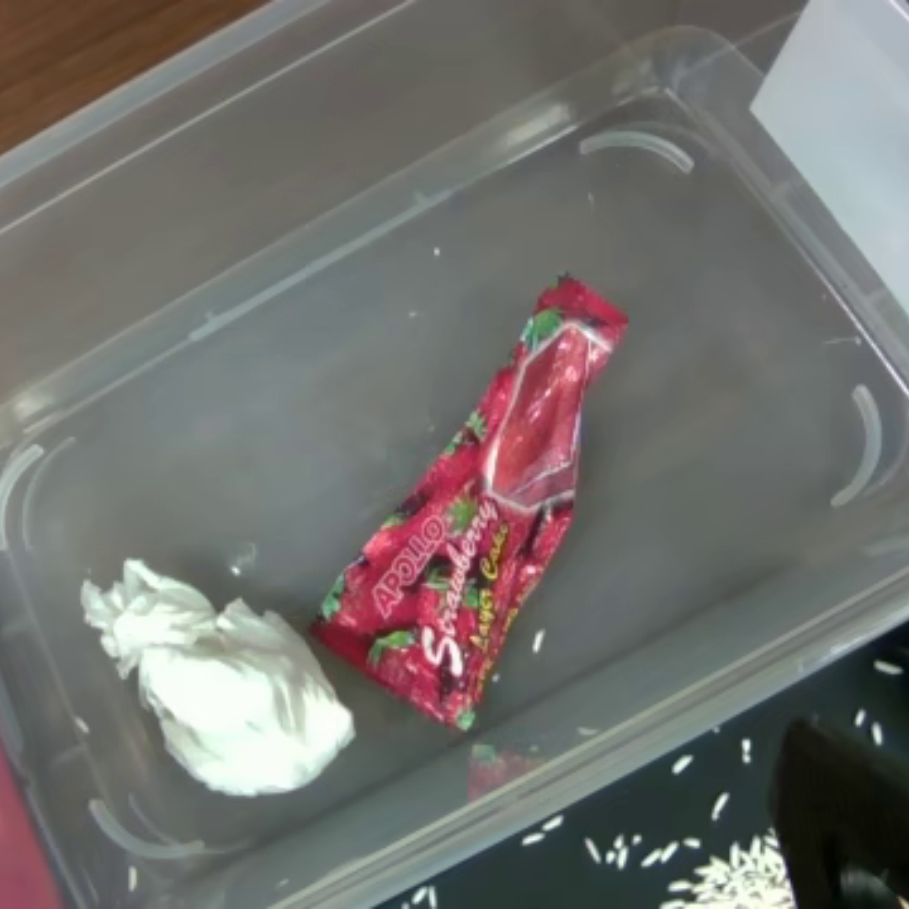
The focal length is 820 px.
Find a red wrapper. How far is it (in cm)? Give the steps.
Location: (422, 604)
Endpoints: (386, 686), (582, 284)
Span in pixels = sqrt((582 - 386)**2 + (686 - 284)**2) = 447 px
True span ~ 13.4 cm
Depth = focal length * true span / span in pixels = 820 * 13.4 / 447 = 24.6 cm
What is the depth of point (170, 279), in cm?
26.9
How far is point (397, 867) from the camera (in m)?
0.15
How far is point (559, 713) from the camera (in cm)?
24.0
